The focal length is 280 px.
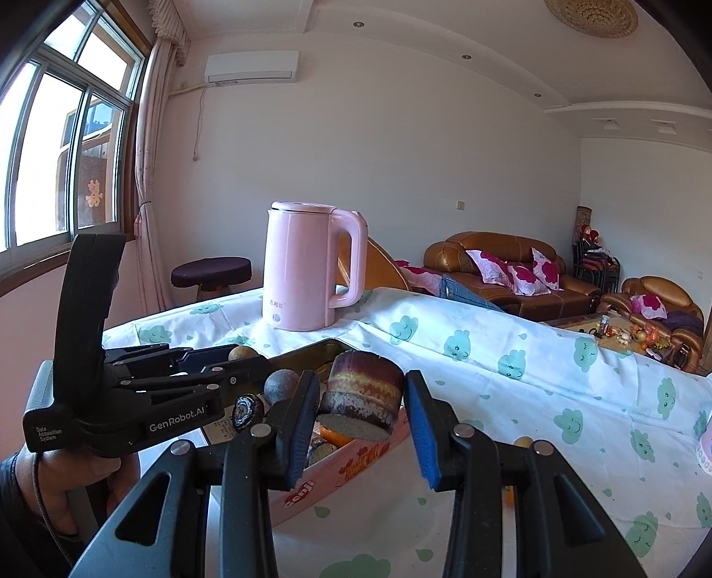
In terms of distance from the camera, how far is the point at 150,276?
163.9 centimetres

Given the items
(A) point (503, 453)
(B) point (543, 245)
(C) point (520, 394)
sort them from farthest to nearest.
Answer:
(B) point (543, 245) → (C) point (520, 394) → (A) point (503, 453)

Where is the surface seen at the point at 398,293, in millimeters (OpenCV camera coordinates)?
(78, 8, 506)

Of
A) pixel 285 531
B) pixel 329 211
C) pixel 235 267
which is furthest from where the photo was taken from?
pixel 235 267

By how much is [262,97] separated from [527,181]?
307.2 cm

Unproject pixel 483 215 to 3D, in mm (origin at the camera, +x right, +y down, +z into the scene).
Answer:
(1377, -816, 2705)

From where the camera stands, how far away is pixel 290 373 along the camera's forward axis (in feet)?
0.861

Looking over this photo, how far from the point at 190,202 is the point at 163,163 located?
0.466m

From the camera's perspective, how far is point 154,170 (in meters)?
1.543

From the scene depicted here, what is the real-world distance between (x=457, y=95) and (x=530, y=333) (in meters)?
3.032

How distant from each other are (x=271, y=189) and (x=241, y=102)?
0.886 metres

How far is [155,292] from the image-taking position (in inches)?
66.09

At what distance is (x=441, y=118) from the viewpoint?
232.5cm

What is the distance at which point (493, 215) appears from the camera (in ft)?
8.995

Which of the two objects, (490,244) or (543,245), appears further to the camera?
(543,245)

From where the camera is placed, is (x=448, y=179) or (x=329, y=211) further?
(x=448, y=179)

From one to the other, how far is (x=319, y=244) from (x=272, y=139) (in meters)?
2.056

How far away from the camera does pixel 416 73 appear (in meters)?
2.132

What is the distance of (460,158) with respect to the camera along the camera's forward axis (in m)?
2.487

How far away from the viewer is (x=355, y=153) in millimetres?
2217

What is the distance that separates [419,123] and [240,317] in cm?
259.6

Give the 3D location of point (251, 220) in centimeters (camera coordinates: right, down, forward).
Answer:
(-86.3, -57.7, 211.7)

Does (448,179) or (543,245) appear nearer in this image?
(448,179)
